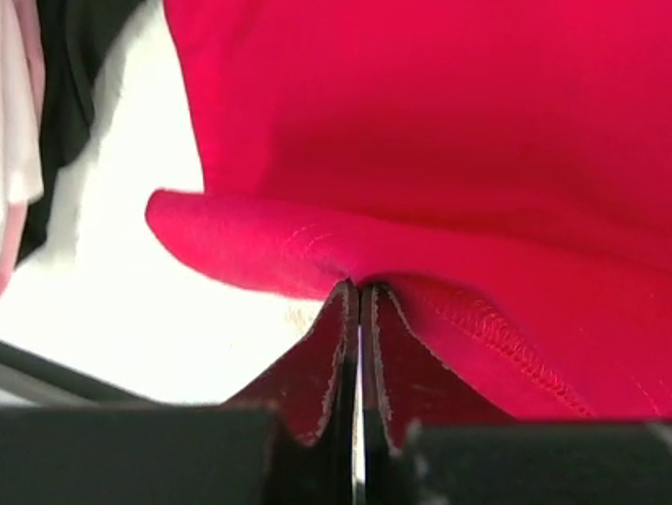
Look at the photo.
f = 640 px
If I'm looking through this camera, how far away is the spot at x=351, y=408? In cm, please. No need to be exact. Roughly 8 cm from the viewpoint.
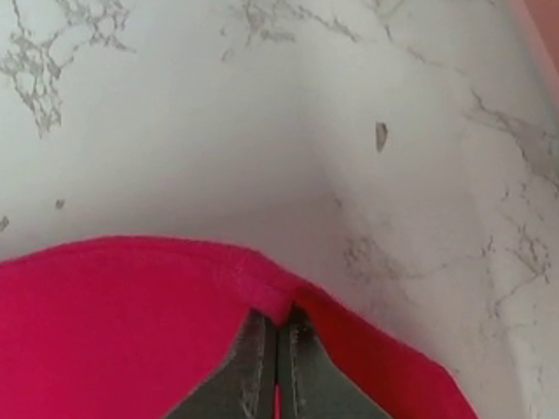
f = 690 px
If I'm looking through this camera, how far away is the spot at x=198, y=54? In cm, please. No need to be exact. Roughly 31 cm from the viewpoint.
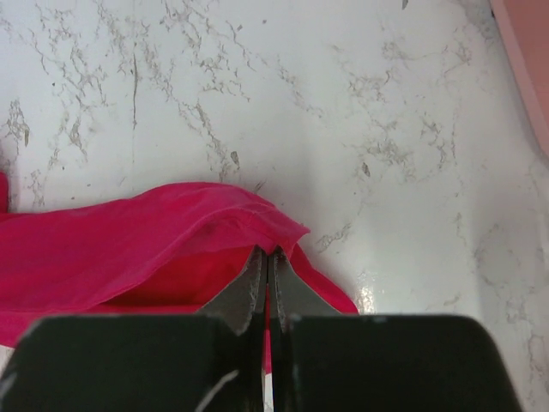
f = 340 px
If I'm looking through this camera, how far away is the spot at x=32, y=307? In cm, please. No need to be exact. Roughly 29 cm from the viewpoint.
